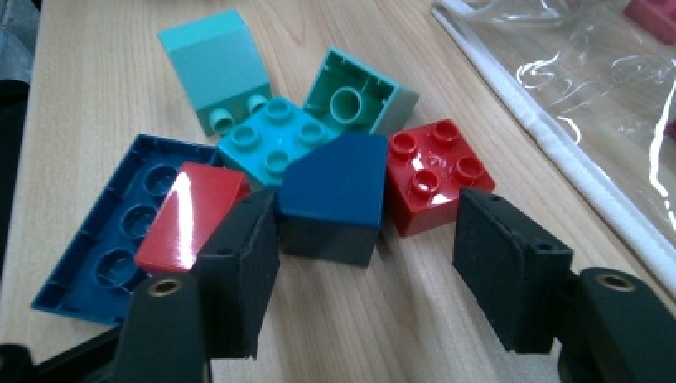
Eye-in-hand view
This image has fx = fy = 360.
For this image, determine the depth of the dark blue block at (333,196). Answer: About 4.2 inches.
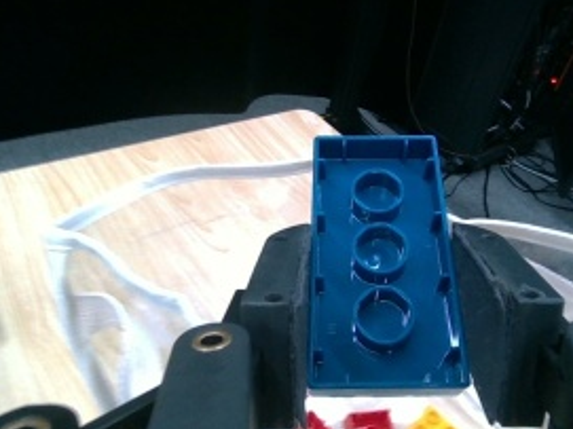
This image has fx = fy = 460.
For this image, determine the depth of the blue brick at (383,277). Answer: About 3.7 inches.
